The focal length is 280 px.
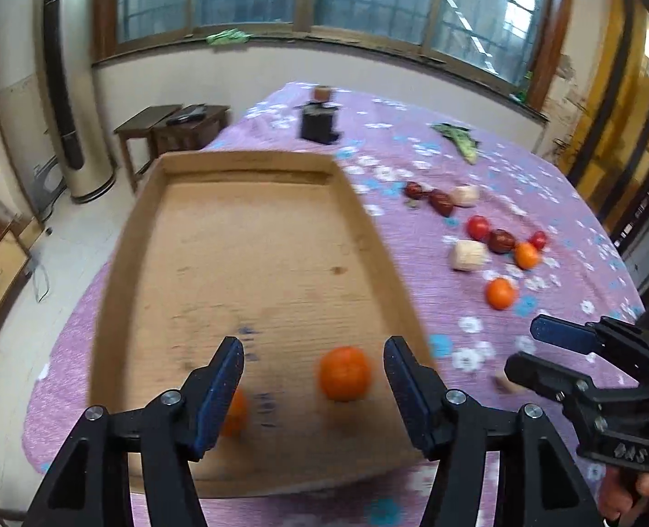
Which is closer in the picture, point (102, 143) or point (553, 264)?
point (553, 264)

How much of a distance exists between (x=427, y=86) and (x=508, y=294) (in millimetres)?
1306

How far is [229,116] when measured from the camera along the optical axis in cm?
134.7

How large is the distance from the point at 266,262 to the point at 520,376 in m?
0.201

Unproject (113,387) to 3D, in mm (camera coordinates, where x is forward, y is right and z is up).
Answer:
(122, -126, -74)

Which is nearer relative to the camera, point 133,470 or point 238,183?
point 133,470

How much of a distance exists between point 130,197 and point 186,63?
2.825 feet

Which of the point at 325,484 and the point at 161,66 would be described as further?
the point at 161,66

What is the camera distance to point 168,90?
48.04 inches

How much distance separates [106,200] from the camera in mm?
1357

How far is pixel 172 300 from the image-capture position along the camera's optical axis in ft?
0.616

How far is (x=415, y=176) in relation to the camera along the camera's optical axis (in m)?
0.373

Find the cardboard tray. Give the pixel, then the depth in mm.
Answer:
[117,266], 160 mm

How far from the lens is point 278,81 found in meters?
1.197

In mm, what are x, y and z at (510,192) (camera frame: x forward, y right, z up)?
(432, 348, 132)

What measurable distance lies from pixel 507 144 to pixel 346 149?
60.5 cm

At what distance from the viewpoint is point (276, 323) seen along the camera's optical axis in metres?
0.195

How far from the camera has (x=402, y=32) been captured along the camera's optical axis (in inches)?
42.36
